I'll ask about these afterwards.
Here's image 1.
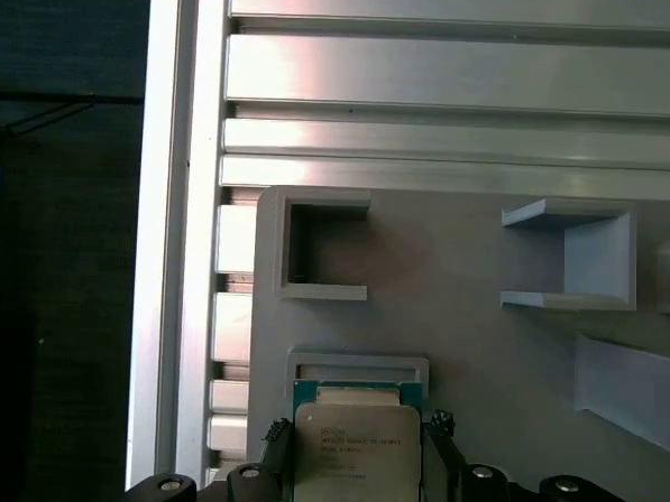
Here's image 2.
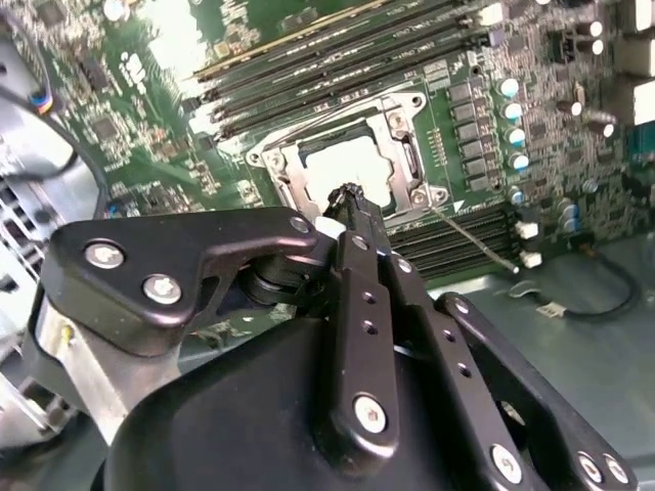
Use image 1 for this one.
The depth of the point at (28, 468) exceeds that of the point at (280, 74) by 81 centimetres.
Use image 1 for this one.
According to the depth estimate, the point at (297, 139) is 21 centimetres from the camera.
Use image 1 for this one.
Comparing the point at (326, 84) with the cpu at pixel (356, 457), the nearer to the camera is the cpu at pixel (356, 457).
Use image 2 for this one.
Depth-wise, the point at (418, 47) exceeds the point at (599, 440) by 11 centimetres.
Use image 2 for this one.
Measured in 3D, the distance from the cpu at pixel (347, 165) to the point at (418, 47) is 7 centimetres.
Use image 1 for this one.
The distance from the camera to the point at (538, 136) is 20 centimetres.
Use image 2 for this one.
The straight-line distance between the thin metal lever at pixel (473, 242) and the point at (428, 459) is 20 centimetres.
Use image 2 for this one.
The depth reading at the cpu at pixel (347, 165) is 22 centimetres.
